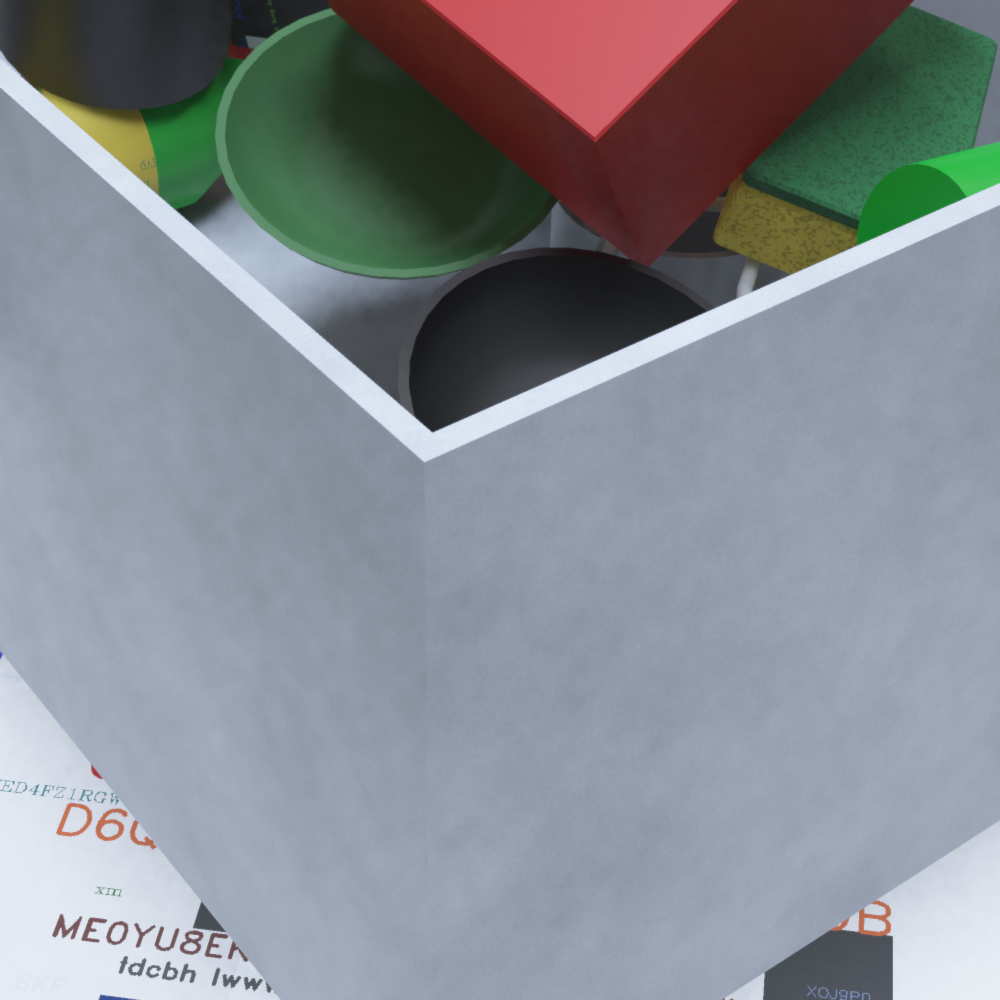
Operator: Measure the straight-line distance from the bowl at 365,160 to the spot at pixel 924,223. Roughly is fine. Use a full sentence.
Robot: The direct distance between the bowl at 365,160 and the spot at pixel 924,223 works out to 30 centimetres.
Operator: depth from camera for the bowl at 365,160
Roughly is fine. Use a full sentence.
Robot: Relative to the camera, the bowl at 365,160 sits at a depth of 68 centimetres.
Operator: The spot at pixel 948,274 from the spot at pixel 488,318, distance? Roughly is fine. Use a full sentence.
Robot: The segment joining the spot at pixel 948,274 and the spot at pixel 488,318 has a length of 21 centimetres.
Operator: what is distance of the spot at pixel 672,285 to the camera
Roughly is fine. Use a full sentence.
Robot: The range from the camera to the spot at pixel 672,285 is 61 centimetres.
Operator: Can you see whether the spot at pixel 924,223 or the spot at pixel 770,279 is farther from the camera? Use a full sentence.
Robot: Measured from the camera, the farther of the spot at pixel 924,223 and the spot at pixel 770,279 is the spot at pixel 770,279.
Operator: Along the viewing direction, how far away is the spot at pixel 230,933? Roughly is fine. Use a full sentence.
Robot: The estimated depth of the spot at pixel 230,933 from the camera is 55 centimetres.
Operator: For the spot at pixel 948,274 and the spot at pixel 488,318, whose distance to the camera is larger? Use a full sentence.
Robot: Of the spot at pixel 948,274 and the spot at pixel 488,318, the one sitting further away is the spot at pixel 488,318.
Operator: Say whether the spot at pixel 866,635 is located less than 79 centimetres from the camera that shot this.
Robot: Yes
